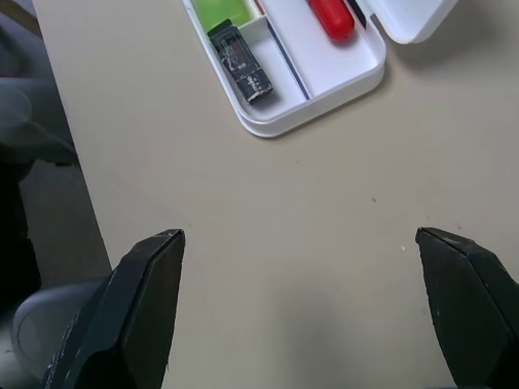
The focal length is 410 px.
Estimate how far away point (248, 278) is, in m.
0.207
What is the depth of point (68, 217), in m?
1.064
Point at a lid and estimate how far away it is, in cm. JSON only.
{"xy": [410, 4], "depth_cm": 19.6}
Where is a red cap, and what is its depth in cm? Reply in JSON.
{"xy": [325, 0], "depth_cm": 22.2}
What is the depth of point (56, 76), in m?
0.256
